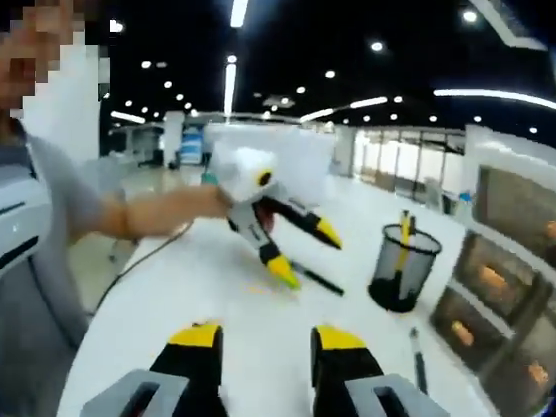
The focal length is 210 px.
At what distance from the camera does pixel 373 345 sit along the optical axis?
0.17 meters

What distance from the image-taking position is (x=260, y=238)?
258 millimetres

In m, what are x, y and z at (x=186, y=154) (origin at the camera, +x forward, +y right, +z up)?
(5.602, -2.610, 1.608)

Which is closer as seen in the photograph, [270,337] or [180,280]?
[270,337]

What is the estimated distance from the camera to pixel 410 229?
262mm

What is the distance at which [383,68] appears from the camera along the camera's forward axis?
8.677 feet

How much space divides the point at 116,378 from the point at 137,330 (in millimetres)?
67

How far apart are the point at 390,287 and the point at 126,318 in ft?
1.06

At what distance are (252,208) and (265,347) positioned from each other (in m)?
0.17

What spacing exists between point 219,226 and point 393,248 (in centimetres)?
36.4

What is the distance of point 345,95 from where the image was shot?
421.0 centimetres

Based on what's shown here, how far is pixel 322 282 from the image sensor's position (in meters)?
0.28

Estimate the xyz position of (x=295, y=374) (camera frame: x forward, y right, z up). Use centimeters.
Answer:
(14.3, 1.7, -14.4)

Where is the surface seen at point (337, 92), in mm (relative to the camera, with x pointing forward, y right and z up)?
(4163, 1349, 2648)

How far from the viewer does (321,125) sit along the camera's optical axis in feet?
18.36

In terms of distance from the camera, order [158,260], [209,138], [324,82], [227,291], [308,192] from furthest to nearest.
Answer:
[324,82] > [308,192] > [209,138] > [158,260] > [227,291]

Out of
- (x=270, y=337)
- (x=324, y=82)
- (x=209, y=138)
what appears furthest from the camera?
(x=324, y=82)

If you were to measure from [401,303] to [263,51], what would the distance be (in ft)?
12.57

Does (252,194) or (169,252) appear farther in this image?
(169,252)

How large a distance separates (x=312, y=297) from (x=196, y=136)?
6229 millimetres

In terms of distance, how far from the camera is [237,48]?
2.73 metres

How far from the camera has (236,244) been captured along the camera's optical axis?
387 mm

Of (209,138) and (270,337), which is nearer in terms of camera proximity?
(270,337)
